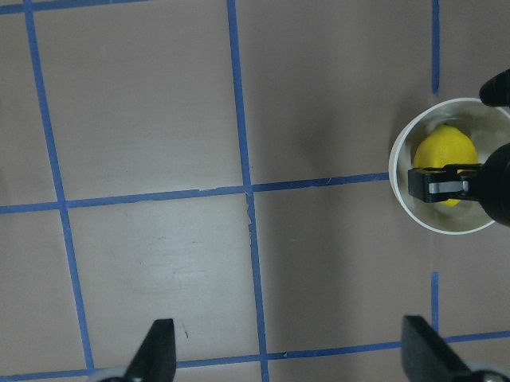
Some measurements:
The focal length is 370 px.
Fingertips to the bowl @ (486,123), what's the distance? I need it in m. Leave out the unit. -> 0.386
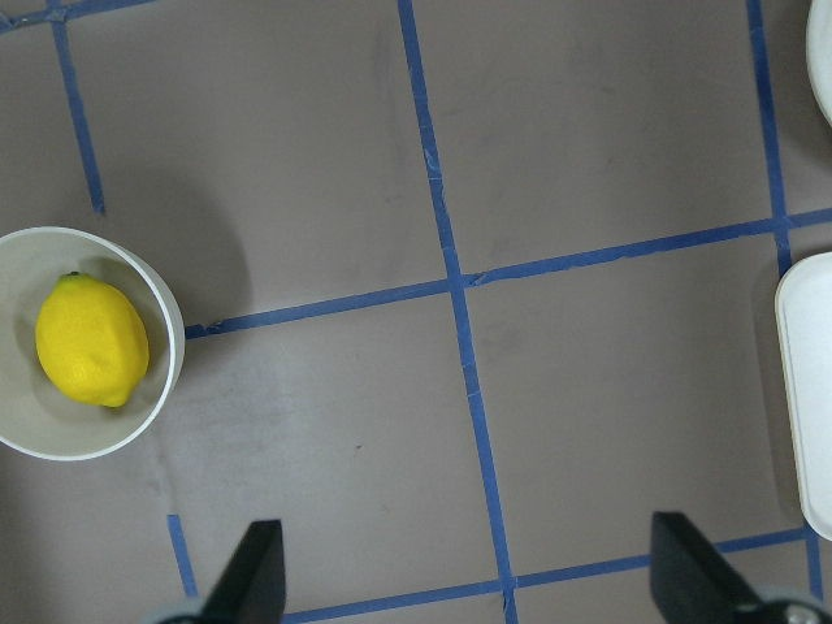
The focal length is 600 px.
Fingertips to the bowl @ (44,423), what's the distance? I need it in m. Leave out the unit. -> 0.364
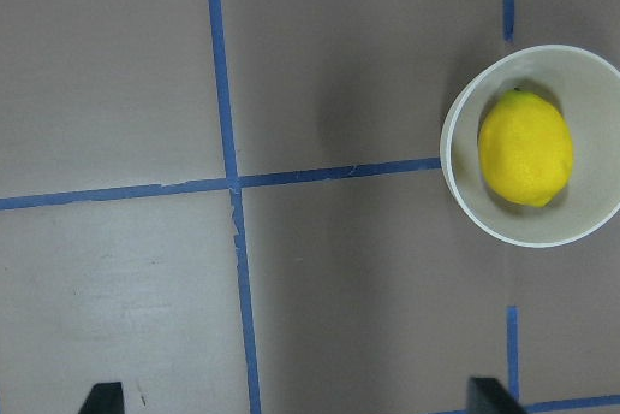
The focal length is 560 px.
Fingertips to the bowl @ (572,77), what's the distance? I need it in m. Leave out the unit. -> 0.389
